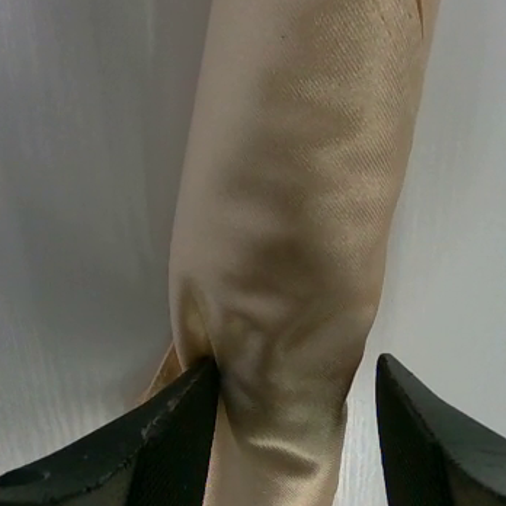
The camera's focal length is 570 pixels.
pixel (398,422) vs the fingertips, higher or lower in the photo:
Lower.
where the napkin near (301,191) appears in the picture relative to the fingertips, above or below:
Above.
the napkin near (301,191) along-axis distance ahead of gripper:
0.009 m.
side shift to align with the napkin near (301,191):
Right: 0.003 m.
